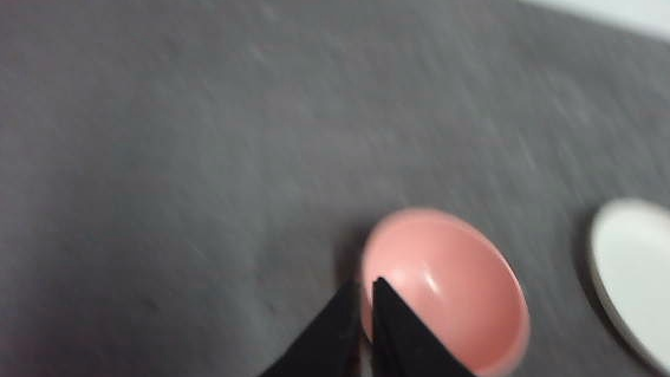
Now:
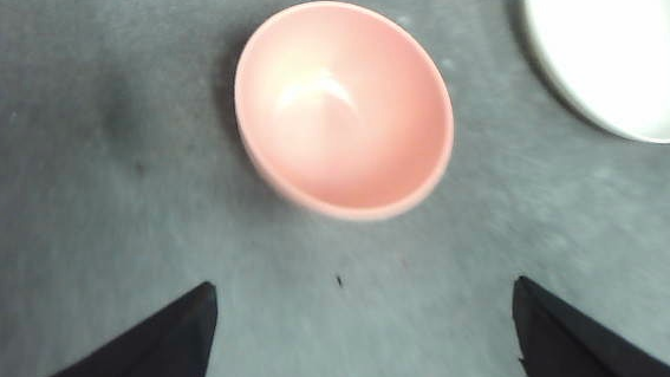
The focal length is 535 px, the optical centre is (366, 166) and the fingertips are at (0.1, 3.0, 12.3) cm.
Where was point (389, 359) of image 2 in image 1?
out of view
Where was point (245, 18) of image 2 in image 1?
[365, 218]
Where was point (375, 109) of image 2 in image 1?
[462, 305]
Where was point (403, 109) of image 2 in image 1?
[486, 309]
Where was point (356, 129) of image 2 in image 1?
[444, 318]
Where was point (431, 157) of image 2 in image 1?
[507, 347]
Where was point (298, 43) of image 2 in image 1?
[409, 239]
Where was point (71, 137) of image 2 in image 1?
[226, 279]
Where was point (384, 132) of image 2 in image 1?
[468, 325]
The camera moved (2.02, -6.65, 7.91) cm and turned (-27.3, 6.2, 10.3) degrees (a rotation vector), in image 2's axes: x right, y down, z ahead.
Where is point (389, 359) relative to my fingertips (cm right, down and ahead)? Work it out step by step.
Match in image 1: out of view, so can't triangulate
Estimated depth ~ 30.5 cm
Right of the camera = (x - centre x) * depth / focal length = (389 - 366) * 30.5 / 535 = 1.3 cm
Down from the camera = (y - centre y) * depth / focal length = (359 - 166) * 30.5 / 535 = 11.0 cm
From the fingertips = (right, down, depth) - fingertips = (1.3, 11.0, 30.5) - (0.1, 3.0, 12.3) = (1.2, 8.0, 18.2) cm
Would closing now pinch that exact spot? no
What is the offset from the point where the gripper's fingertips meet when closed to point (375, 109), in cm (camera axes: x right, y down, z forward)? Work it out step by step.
Match in image 1: (462, 305)
Lens distortion: small
With the camera's turn undone = (462, 305) rotated by (27.3, -6.2, -10.3) degrees = (402, 32)
Shift in y = 32 - 109 = -77 px
Pixels from centre = 32 - 166 = -134 px
Depth = (focal length * move down - pixels from centre * move ahead) / shift = (535 * (-6.65) - (-134) * 7.91) / (-77) = (-3557.75 - (-1059.94)) / (-77) = -2497.81 / (-77) = 32.4 cm
Right of the camera = (x - centre x) * depth / focal length = (375 - 366) * 32.4 / 535 = 0.5 cm
Down from the camera = (y - centre y) * depth / focal length = (109 - 166) * 32.4 / 535 = -3.5 cm
From the fingertips = (right, down, depth) - fingertips = (0.5, -3.5, 32.4) - (0.1, 3.0, 12.3) = (0.4, -6.5, 20.1) cm
Would closing now pinch that exact spot? no
